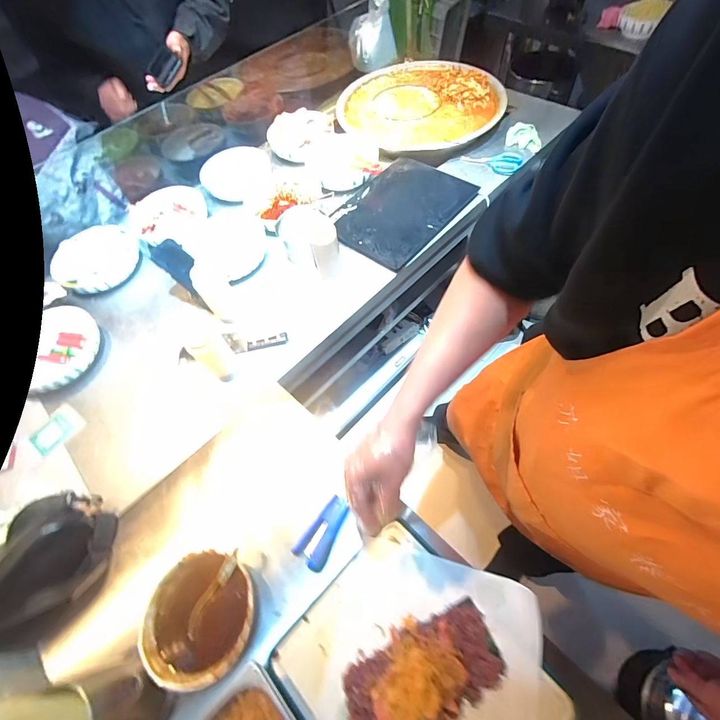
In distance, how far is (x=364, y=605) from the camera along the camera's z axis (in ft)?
1.835

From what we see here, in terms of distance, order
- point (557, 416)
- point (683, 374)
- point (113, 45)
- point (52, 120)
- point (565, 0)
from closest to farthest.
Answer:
point (683, 374) < point (557, 416) < point (113, 45) < point (52, 120) < point (565, 0)

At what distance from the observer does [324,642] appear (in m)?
0.541

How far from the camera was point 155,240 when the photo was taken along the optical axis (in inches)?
40.18

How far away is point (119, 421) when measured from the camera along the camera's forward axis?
817mm

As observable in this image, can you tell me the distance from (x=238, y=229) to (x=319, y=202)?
27.5 centimetres

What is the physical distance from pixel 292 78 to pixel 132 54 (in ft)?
2.398

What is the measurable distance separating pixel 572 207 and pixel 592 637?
1565mm

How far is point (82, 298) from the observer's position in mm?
937

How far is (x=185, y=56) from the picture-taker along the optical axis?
86.7 centimetres

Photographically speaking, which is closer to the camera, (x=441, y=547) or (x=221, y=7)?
(x=441, y=547)

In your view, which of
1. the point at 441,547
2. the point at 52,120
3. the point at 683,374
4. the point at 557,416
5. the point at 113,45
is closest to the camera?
the point at 683,374

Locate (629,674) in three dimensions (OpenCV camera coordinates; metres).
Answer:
(0.833, 0.972, 1.074)

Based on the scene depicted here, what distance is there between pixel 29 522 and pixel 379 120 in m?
1.439

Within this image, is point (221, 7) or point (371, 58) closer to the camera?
point (221, 7)

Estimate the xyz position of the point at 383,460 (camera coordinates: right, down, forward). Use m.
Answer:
(0.028, 0.122, 0.420)

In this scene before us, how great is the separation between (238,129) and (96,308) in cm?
83.0

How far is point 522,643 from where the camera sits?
51.3 centimetres

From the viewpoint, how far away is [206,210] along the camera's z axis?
3.596 feet

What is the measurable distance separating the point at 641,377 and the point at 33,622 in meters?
0.890

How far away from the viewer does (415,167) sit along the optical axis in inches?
43.86

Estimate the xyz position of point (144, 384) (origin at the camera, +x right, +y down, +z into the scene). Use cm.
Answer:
(-54.3, 6.2, 87.7)
